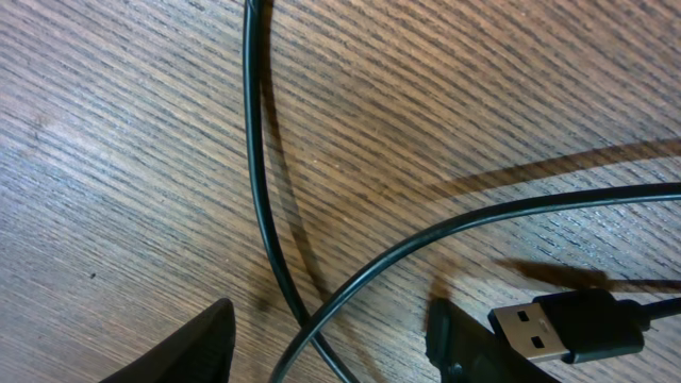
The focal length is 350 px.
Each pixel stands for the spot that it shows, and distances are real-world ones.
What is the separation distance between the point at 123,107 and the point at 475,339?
96 millimetres

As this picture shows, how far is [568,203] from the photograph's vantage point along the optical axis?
75 mm

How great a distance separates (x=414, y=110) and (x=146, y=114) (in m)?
0.064

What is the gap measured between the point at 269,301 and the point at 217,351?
0.075 ft

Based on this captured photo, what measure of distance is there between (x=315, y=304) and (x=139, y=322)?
0.200 ft

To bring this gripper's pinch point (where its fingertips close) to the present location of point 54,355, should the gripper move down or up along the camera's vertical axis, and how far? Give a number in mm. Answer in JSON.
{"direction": "down", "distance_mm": 26}

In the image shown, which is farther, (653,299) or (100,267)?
(100,267)

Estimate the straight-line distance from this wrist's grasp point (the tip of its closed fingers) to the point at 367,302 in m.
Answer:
0.010

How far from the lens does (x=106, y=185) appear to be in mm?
93

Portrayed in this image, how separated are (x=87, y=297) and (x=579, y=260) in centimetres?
14.5

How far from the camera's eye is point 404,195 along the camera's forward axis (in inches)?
3.27

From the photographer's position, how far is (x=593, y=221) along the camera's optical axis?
8.0 cm

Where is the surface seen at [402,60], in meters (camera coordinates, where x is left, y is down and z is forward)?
(-0.014, -0.027, 0.072)

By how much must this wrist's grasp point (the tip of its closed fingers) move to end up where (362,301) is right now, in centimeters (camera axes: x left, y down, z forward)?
(-0.7, -0.4, 0.3)

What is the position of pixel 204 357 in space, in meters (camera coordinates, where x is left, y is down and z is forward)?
(0.029, 0.036, 0.074)

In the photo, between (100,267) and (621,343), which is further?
(100,267)

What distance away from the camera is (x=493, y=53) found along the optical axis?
0.226 feet

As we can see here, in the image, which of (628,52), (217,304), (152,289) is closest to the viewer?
(628,52)

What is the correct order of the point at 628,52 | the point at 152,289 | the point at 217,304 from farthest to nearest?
the point at 152,289
the point at 217,304
the point at 628,52

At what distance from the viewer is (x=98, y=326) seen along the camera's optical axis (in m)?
0.116

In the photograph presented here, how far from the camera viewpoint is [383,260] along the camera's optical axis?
8.3 cm

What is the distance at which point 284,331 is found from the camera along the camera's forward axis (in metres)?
0.106

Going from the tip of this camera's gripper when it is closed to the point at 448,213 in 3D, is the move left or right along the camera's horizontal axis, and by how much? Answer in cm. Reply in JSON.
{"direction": "right", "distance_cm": 2.7}

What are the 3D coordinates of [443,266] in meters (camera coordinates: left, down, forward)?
(-0.028, 0.020, 0.090)

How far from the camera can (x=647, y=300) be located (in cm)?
8.6

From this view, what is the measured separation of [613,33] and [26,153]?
0.141 metres
